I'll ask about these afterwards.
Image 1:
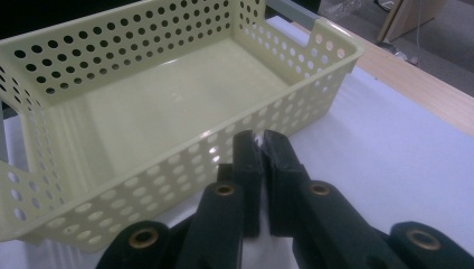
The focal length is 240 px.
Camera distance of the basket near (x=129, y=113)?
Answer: 28.1 centimeters
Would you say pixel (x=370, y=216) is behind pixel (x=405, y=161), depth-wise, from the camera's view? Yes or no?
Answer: No
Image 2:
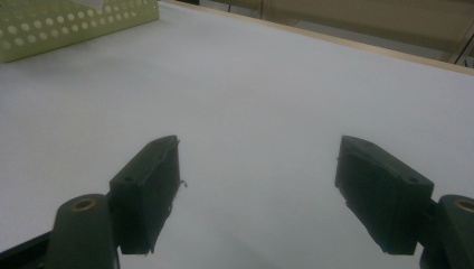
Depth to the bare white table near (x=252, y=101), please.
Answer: 26.5 centimeters
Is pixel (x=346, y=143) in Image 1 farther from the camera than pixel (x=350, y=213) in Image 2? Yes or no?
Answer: Yes
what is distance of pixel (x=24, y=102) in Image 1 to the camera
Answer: 23.2 centimeters
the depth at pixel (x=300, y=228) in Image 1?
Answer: 6.9 centimeters
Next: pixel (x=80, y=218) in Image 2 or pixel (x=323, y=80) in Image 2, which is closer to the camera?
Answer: Pixel (x=80, y=218) in Image 2
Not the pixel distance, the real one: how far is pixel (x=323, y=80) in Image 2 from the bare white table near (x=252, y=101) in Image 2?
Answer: 10.8 centimeters
